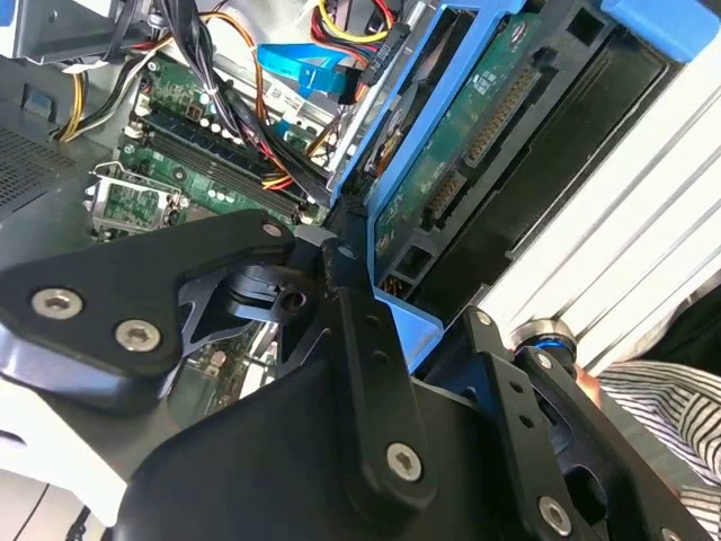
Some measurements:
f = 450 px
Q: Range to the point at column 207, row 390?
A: 43.6 centimetres
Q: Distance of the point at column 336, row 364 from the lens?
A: 8.0 centimetres
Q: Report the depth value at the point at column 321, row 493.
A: 6.0 centimetres
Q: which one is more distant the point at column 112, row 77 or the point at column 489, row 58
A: the point at column 112, row 77
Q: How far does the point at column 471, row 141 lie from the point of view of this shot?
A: 11.0 centimetres
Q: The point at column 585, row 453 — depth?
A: 9.5 centimetres
